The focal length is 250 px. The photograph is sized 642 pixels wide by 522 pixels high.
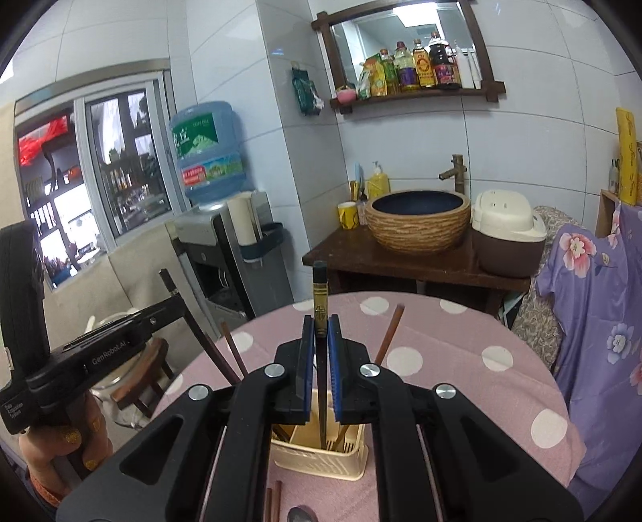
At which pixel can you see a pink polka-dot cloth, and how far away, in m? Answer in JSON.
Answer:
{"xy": [462, 353], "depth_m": 0.389}

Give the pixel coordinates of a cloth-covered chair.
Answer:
[594, 305]

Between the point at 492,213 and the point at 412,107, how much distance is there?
635mm

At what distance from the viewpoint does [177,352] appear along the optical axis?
3.233 ft

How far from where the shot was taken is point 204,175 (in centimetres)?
77.9

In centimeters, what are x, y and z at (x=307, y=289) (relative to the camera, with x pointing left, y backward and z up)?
(5.5, -111.0, -13.2)

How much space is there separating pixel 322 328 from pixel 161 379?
28.38 inches

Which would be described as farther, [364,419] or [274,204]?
[274,204]

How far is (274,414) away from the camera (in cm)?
6.2

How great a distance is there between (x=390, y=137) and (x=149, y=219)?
3.732ft

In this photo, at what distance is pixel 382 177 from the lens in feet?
3.383

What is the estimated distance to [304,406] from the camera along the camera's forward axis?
0.211 feet

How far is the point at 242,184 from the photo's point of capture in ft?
3.021

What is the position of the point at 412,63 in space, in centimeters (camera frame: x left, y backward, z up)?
(-35.9, -67.7, 76.0)

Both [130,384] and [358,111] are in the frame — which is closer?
[130,384]

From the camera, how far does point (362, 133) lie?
40.34 inches

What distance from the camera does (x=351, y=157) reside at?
1.113 meters

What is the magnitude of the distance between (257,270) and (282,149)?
1.576 feet

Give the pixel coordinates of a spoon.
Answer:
(301, 514)
